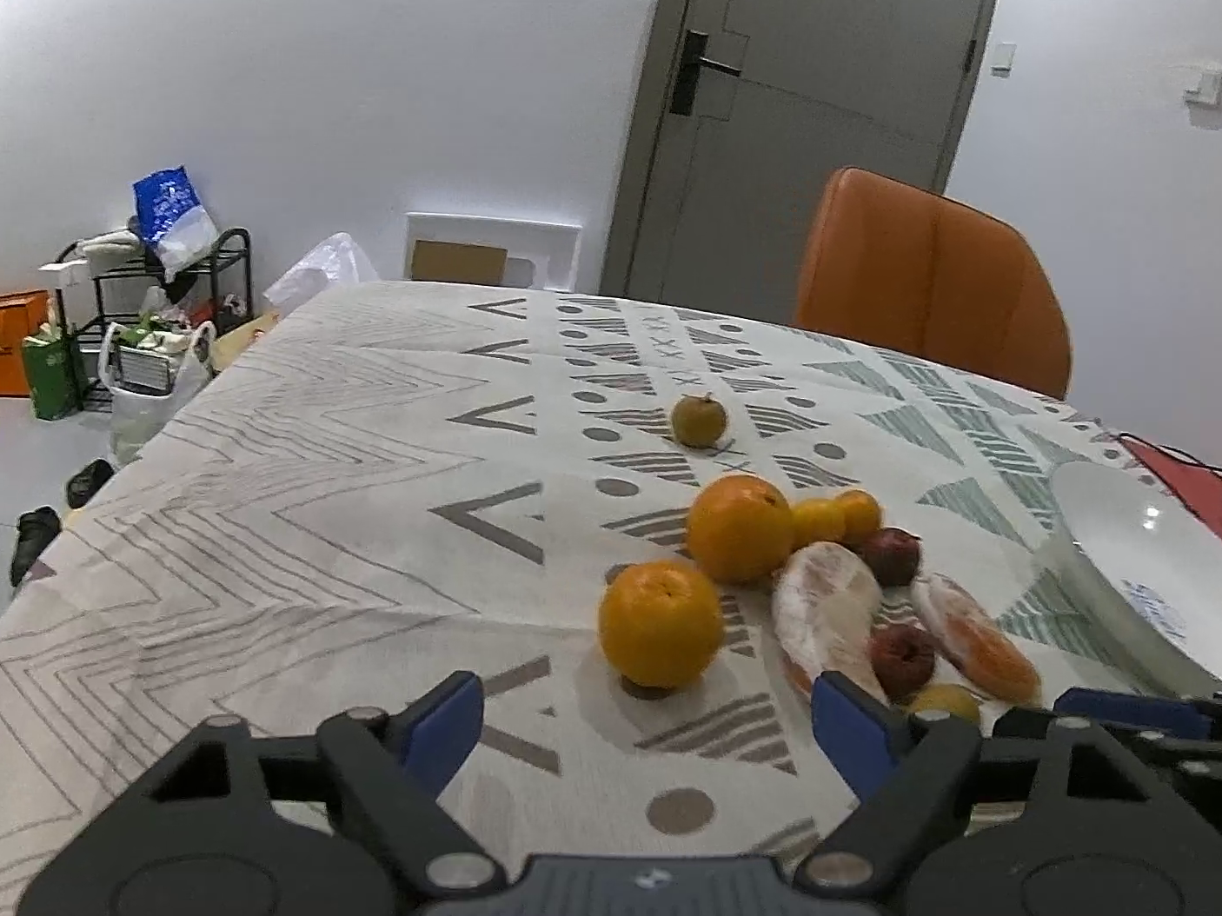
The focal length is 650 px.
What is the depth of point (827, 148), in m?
1.433
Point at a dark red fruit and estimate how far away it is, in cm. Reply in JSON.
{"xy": [901, 652], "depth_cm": 20.5}
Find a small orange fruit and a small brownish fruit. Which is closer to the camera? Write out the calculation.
Small orange fruit: pixel (660, 613), depth: about 18.2 cm
Small brownish fruit: pixel (699, 420), depth: about 31.0 cm
Depths: 18.2 < 31.0
Closer to the camera: small orange fruit
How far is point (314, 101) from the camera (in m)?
1.199
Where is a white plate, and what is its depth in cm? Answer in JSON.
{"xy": [1172, 597], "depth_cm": 29.9}
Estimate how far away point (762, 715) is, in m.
0.194
